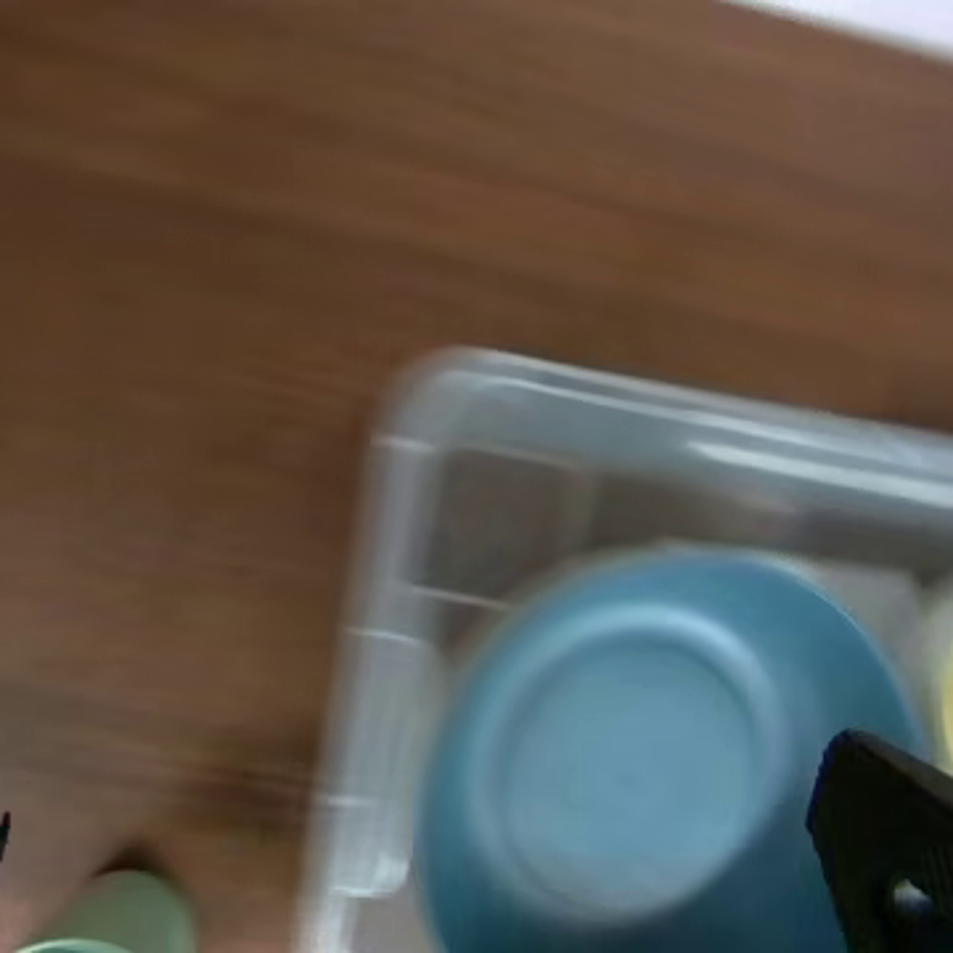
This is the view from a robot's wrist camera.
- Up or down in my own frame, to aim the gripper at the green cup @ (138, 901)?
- In the tool frame, pointing straight at the green cup @ (138, 901) requires the gripper to move down.
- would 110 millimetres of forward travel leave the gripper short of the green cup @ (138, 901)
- yes
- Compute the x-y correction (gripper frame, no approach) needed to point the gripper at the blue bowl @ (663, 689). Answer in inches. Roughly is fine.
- Move the gripper 4 inches to the right and 7 inches down.
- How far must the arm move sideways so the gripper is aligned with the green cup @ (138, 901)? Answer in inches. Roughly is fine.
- About 4 inches to the left, I think.
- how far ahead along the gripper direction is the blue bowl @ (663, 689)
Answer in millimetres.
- Close to 221 millimetres.
